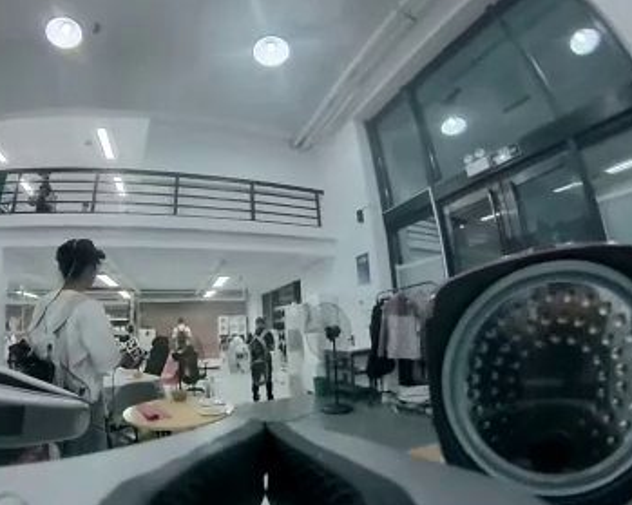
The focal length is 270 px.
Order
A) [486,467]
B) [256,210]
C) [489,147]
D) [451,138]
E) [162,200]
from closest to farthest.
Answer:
[486,467] < [489,147] < [451,138] < [162,200] < [256,210]

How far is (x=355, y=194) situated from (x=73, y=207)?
14.411ft

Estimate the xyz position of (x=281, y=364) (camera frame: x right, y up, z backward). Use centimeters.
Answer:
(-73.4, -252.5, -578.4)

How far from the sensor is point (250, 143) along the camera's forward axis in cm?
491.4

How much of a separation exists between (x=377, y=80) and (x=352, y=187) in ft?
5.516

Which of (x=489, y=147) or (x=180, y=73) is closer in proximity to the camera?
(x=489, y=147)

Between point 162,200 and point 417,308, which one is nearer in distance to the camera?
point 417,308

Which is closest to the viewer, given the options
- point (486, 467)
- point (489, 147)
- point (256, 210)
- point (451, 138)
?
point (486, 467)

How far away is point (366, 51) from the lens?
347.0 cm

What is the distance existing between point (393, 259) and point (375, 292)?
57.5 centimetres

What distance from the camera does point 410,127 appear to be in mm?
3912

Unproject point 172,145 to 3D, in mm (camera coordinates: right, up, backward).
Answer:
(-2368, 1898, -4184)

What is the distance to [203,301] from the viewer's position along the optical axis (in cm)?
641.1

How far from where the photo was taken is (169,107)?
4094mm

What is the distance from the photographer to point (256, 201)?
179.67 inches

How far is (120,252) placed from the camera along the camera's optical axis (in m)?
3.514

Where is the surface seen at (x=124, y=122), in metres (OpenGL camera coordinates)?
(-3.201, 2.386, -3.874)

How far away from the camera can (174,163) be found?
13.441 feet

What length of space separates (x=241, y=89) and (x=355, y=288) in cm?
373.6

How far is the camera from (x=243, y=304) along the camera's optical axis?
22.732ft

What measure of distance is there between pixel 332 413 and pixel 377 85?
4.611 metres

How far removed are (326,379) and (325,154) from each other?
4.030m

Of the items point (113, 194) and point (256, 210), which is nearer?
point (113, 194)
